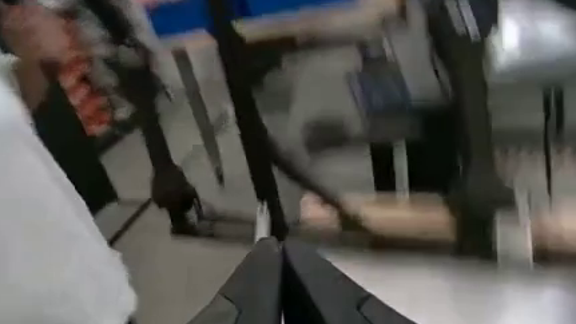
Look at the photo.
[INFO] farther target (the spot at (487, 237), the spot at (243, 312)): spot at (487, 237)
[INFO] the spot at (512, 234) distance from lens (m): 0.854
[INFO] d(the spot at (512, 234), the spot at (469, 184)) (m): 0.239
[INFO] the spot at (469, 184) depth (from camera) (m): 0.692
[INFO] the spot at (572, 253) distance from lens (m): 0.797
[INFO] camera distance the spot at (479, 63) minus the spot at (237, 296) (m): 0.560
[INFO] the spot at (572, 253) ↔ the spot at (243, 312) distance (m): 0.893
